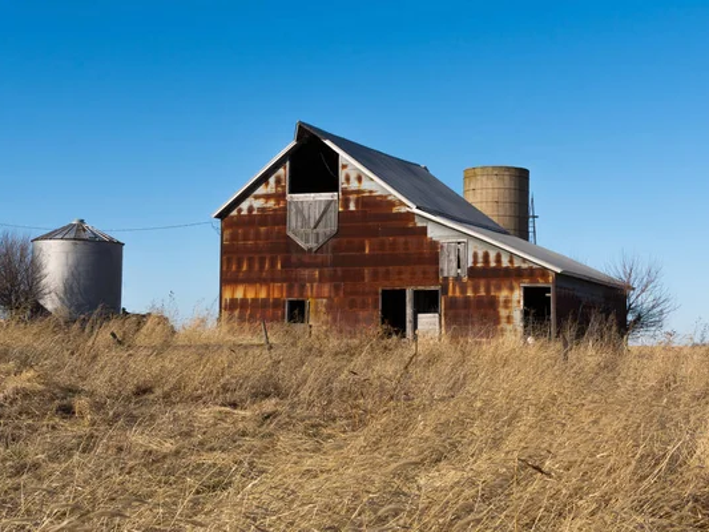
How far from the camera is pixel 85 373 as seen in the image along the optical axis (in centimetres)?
1279

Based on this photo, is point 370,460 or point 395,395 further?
point 395,395

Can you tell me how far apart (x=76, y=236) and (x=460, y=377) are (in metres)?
26.3

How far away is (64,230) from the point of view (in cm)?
3622

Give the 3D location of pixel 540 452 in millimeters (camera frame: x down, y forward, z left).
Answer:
(1438, 6987, -1433)

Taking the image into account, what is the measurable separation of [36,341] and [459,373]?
24.9 feet

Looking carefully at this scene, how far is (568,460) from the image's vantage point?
6543mm

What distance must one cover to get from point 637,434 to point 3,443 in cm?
564

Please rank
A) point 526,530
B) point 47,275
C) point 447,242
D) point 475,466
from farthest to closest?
1. point 47,275
2. point 447,242
3. point 475,466
4. point 526,530

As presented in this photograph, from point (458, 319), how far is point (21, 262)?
894 inches

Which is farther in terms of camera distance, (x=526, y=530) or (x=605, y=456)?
(x=605, y=456)

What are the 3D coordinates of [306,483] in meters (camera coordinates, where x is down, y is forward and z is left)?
(1.49, 6.23, 0.33)

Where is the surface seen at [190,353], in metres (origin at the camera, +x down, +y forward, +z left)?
(1.40, 14.64, 2.62)

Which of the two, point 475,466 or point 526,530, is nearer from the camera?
point 526,530

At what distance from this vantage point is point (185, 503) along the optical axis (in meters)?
5.64

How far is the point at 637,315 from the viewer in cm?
3854

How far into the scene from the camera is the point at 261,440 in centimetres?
870

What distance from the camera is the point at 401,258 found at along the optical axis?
24.3 metres

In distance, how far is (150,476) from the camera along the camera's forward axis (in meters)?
6.87

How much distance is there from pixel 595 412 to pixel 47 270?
1184 inches

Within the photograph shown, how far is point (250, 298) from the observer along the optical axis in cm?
2579

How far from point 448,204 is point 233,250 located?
7.57 metres

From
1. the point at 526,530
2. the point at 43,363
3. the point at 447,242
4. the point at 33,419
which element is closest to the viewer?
the point at 526,530
